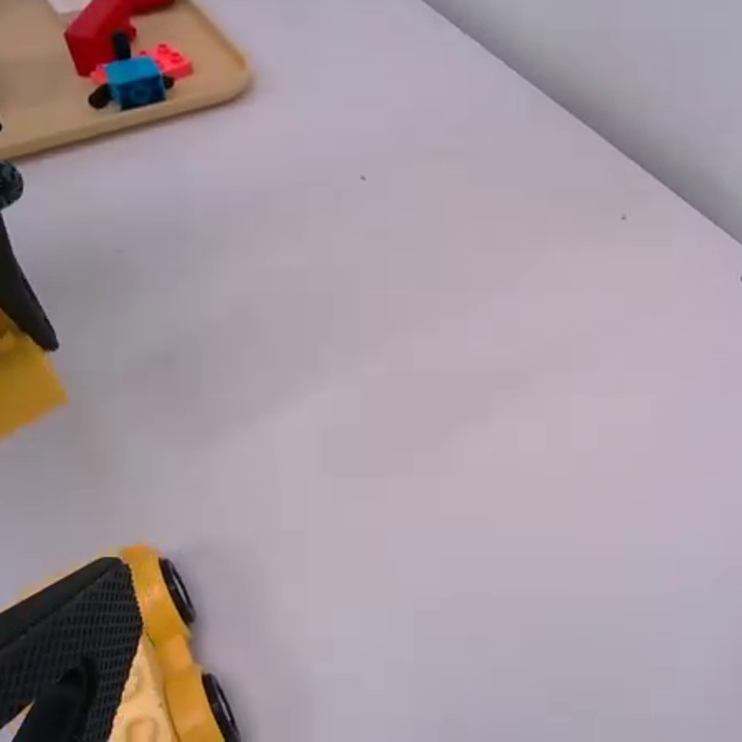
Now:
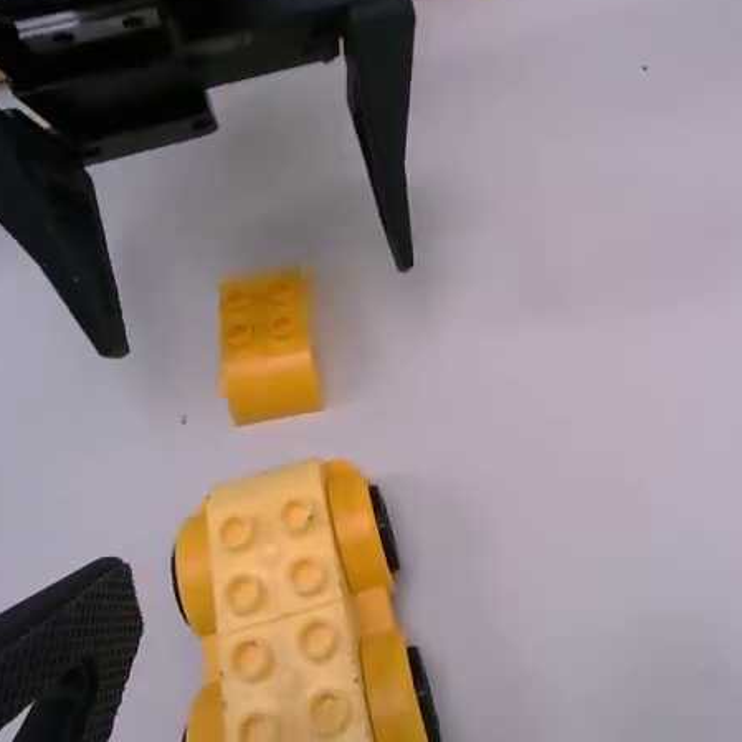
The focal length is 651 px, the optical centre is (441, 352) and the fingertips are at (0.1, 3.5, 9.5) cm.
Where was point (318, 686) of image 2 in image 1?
[130, 715]
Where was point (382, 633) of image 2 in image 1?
[182, 670]
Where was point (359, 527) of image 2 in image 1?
[153, 595]
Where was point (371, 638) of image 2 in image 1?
[172, 675]
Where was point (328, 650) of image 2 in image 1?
[135, 689]
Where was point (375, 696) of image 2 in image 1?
[179, 715]
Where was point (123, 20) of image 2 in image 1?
out of view
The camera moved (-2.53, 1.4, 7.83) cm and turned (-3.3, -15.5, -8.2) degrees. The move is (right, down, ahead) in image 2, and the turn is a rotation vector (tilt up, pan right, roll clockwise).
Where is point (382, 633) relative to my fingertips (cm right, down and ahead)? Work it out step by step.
In image 1: (182, 670)
Lens distortion: small
Without the rotation = (182, 670) rotated by (3.3, 15.5, 8.2) degrees = (338, 580)
Shift in y = 580 − 633 = -53 px
Pixels from centre = 580 − 352 = 228 px
Depth = (focal length × move down − pixels from centre × move ahead) ÷ shift = (651 × 1.4 − 228 × 7.83) ÷ (-53) = (911.4 − 1785.24) ÷ (-53) = -873.84 ÷ (-53) = 16.5 cm
Right of the camera = (x − centre x) × depth ÷ focal length = (382 − 441) × 16.5 ÷ 651 = -1.5 cm
Down from the camera = (y − centre y) × depth ÷ focal length = (633 − 352) × 16.5 ÷ 651 = 7.1 cm
Offset = (right, down, depth) − fingertips = (-1.5, 7.1, 16.5) − (0.1, 3.5, 9.5) = (-1.6, 3.6, 7.0) cm
Would closing now pinch that exact spot? no
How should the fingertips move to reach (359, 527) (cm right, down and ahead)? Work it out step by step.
In image 1: (153, 595)
Lens distortion: small, but there's too little parallax to triangulate reliably
Estimated depth ≈ 17.7 cm
Right of the camera = (x − centre x) × depth ÷ focal length = (359 − 441) × 17.7 ÷ 651 = -2.2 cm
Down from the camera = (y − centre y) × depth ÷ focal length = (527 − 352) × 17.7 ÷ 651 = 4.8 cm
Offset = (right, down, depth) − fingertips = (-2.2, 4.8, 17.7) − (0.1, 3.5, 9.5) = (-2.3, 1.3, 8.2) cm
Would closing now pinch that exact spot? no
